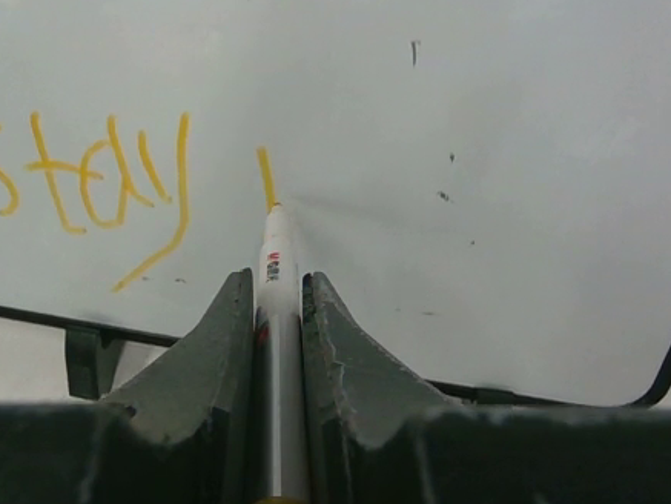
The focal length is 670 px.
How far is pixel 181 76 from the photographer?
0.232 metres

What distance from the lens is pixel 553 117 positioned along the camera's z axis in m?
0.230

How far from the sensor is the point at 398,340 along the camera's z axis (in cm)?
28.2

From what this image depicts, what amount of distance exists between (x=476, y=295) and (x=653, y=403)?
0.297ft

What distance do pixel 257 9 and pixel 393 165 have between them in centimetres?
7.3

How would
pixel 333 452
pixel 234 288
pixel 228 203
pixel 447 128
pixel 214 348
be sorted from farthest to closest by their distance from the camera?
pixel 228 203, pixel 447 128, pixel 234 288, pixel 214 348, pixel 333 452

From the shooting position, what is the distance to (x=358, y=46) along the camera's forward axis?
22.2 centimetres

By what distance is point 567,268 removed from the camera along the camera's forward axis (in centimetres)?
25.9

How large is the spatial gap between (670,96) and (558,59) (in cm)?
3.9

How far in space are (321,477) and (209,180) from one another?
0.185m

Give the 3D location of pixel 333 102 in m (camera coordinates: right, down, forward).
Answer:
(-0.001, -0.053, 0.232)

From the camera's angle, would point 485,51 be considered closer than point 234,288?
No

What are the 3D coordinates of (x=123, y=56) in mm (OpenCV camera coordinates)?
(-76, -70, 230)

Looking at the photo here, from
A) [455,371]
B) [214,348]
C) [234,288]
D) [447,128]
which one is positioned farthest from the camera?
[455,371]

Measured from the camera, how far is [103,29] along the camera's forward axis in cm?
22.6

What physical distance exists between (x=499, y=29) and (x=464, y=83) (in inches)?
0.81

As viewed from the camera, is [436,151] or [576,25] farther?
[436,151]

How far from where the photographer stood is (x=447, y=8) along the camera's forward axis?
214 millimetres

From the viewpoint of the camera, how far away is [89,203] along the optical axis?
0.263 meters

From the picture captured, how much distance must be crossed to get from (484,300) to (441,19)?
4.39 inches

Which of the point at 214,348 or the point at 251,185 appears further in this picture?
the point at 251,185

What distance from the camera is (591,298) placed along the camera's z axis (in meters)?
0.266

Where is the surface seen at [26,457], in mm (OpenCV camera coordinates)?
(-15, 10, 33)
